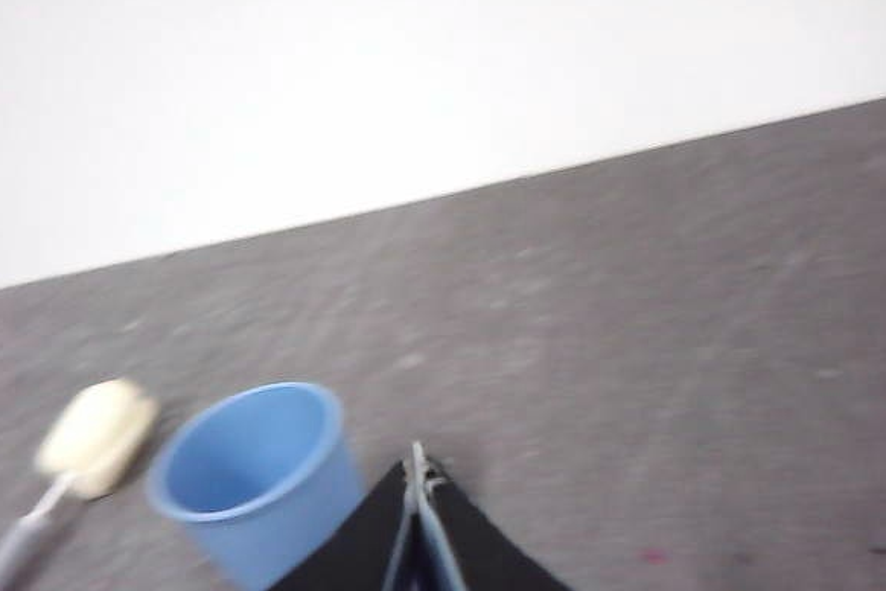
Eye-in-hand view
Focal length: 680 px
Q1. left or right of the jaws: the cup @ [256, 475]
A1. Left.

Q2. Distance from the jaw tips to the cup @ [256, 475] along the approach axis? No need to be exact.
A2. 18 centimetres.

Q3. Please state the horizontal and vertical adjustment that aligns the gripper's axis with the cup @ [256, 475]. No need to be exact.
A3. Left: 8 centimetres and down: 11 centimetres.

